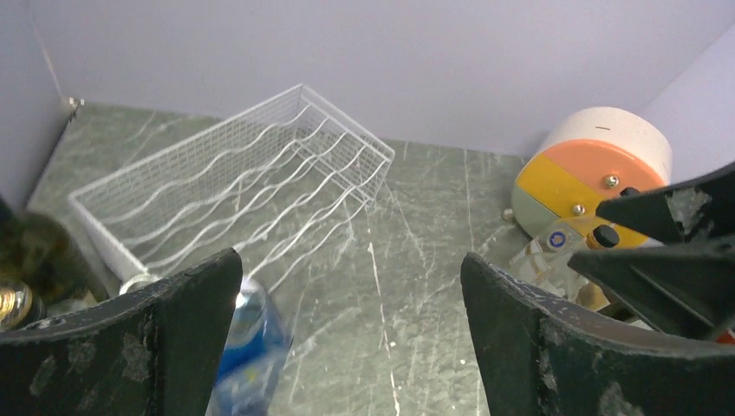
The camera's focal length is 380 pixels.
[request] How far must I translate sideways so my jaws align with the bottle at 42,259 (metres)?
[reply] 0.273 meters left
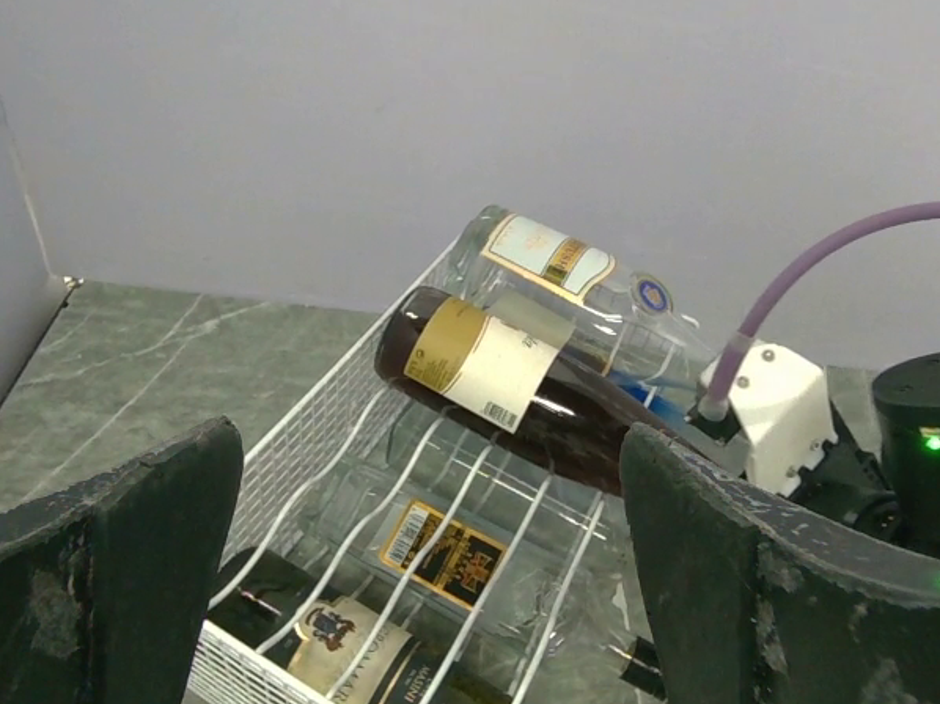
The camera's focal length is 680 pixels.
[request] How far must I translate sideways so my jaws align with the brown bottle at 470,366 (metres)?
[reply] 0.013 meters right
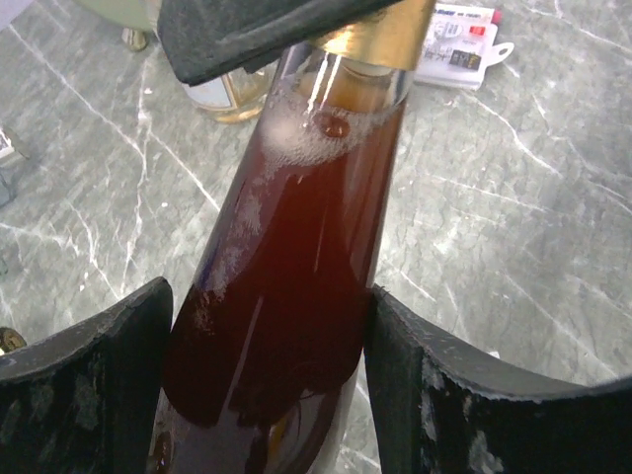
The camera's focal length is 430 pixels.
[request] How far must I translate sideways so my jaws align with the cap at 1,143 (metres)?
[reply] 0.232 meters left
